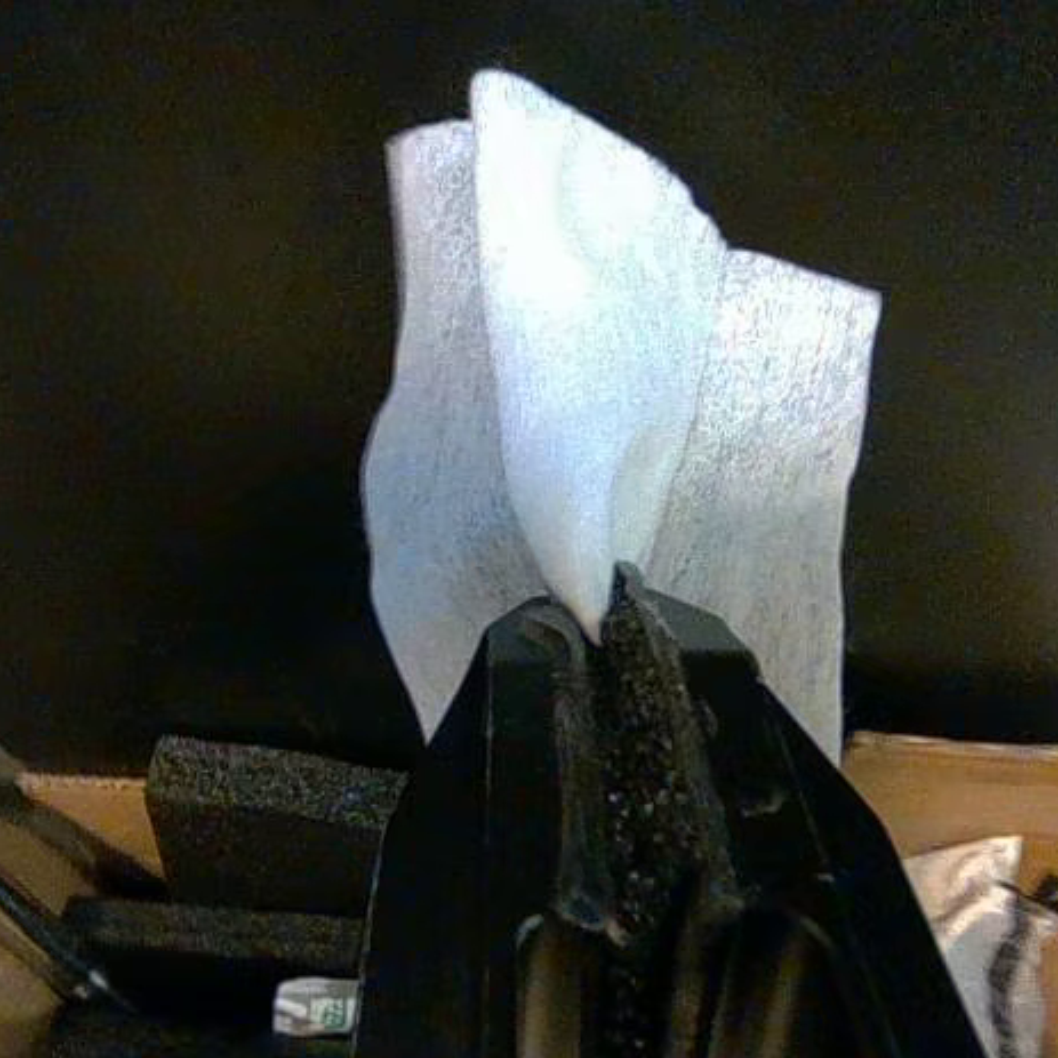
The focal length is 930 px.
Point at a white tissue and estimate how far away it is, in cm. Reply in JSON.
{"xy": [622, 387], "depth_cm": 10.5}
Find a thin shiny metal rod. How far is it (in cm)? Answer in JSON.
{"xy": [10, 915], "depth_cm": 38.8}
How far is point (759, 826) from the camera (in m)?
0.064
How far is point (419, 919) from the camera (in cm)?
6.1
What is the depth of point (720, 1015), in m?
0.062
